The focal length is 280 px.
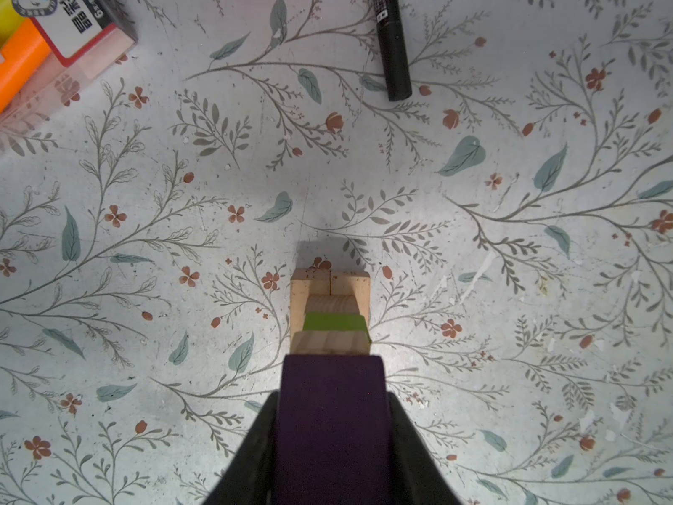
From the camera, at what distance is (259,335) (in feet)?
0.688

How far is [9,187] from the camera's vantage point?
0.190m

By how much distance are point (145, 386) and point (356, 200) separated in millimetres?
204

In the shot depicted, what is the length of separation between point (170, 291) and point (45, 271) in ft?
0.293

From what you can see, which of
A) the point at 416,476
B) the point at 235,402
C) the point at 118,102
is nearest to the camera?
the point at 416,476

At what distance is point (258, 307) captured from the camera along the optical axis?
206mm

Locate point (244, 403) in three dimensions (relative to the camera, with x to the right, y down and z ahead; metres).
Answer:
(-0.070, 0.108, 0.218)

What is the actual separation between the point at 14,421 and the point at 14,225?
14.4 cm

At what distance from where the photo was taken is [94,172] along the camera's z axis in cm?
18.9

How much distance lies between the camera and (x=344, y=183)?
0.194 meters

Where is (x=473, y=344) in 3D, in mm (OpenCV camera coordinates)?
(102, 64, 213)

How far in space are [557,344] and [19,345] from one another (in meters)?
0.400

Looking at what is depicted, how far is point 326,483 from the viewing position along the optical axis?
0.072 m

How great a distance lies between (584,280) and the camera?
0.679 ft

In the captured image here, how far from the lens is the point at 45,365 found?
211mm

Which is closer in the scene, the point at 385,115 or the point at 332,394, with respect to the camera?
the point at 332,394

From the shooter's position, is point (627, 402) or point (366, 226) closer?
point (366, 226)

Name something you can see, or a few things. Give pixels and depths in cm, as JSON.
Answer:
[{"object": "purple block", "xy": [332, 437], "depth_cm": 7.5}]
